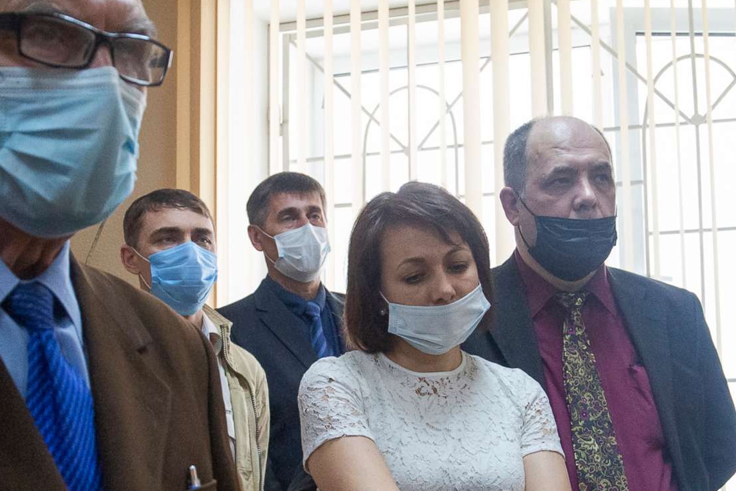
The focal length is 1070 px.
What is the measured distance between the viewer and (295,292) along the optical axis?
2443 millimetres

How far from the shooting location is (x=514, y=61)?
128 inches

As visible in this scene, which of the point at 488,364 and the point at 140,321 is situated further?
the point at 488,364

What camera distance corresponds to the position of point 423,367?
60.9 inches

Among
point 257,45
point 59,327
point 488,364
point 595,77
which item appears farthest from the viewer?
point 257,45

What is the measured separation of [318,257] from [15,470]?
66.3 inches

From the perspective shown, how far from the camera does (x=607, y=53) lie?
10.3 feet

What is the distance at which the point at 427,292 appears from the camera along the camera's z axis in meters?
1.51

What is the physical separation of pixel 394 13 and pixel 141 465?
2.75 metres

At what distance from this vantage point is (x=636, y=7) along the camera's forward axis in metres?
3.15

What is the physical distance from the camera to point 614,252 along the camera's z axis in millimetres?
3011

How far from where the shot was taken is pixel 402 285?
1.53m

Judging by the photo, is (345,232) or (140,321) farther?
(345,232)

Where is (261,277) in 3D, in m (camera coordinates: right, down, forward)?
(-0.34, 0.11, 3.41)

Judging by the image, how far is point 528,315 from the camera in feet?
5.90

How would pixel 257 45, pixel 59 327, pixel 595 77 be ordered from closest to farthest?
pixel 59 327
pixel 595 77
pixel 257 45

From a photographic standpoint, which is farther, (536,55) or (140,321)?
(536,55)

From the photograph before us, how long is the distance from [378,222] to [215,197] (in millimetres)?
1845

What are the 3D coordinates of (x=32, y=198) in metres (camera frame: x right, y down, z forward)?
(-0.26, -0.04, 0.86)

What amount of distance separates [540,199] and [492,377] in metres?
0.43

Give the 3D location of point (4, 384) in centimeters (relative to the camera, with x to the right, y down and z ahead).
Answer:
(-27, 10, 78)

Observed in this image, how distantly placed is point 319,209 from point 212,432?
1.49 m

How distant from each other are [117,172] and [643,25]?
2.49 meters
